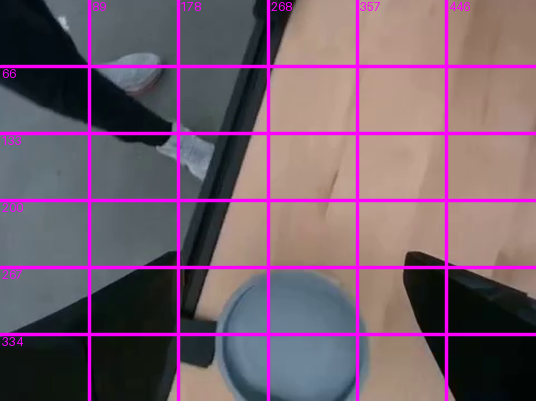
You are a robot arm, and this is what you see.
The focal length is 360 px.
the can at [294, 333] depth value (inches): 5.7
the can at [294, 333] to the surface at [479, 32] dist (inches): 7.4
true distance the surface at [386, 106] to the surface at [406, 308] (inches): 4.3
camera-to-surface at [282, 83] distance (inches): 8.3
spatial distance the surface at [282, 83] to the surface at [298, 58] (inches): 0.7
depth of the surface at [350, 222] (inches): 7.8
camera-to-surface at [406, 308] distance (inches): 7.4
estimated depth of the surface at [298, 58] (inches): 8.4
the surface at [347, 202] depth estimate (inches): 7.8
